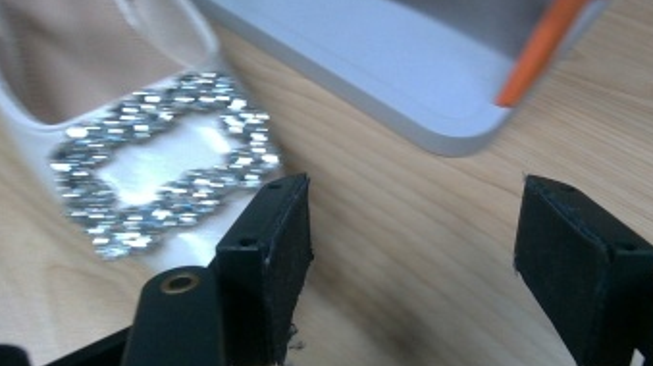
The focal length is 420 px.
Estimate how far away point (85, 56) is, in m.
0.189
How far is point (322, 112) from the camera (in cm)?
18.4
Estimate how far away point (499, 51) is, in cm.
19.3
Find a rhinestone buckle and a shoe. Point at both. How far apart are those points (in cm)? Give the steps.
Rhinestone buckle: pixel (126, 230), depth ≈ 11.9 cm
Shoe: pixel (126, 106), depth ≈ 12.4 cm
Difference in the image plane ≈ 3.6 cm
Depth difference = 12.4 − 11.9 = 0.5 cm
Distance = √(difference in the image plane² + depth difference²) = √(3.6² + 0.5²) = 3.6 cm
